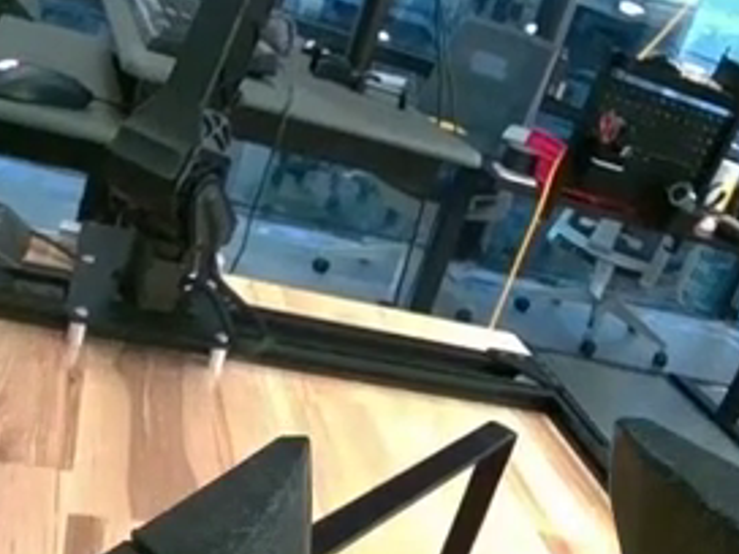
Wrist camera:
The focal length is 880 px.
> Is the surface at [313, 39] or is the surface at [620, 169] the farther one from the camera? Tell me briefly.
The surface at [620, 169] is farther.
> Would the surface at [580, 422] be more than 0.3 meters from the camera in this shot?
Yes
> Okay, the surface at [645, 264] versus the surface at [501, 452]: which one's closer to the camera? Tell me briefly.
The surface at [501, 452] is closer to the camera.
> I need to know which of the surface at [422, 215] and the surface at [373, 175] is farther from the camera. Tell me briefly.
The surface at [422, 215] is further.
